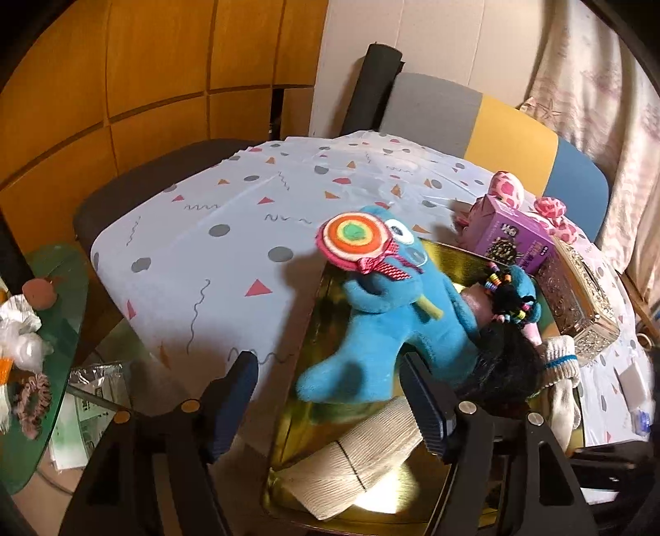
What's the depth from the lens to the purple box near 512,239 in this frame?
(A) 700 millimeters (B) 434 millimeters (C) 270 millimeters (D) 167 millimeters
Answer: C
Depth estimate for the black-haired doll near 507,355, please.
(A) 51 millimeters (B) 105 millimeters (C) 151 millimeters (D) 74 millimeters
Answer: C
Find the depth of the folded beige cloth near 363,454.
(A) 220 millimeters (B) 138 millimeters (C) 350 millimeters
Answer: B
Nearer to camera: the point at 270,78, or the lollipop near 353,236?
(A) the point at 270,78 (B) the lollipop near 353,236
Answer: B
